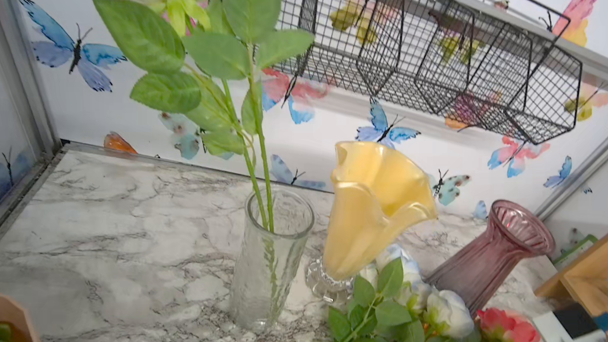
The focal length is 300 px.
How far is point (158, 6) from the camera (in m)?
0.22
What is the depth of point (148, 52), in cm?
21.7
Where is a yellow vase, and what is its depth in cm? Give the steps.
Pixel: (377, 207)
Opposite edges: (331, 208), (430, 219)
Apparent size = sqrt((430 - 331)**2 + (219 - 208)**2) = 100 px
True size ~ 12.2 cm
Distance from the camera = focal length * true size / apparent size = 300 * 12.2 / 100 = 36.6 cm
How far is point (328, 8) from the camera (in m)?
0.47
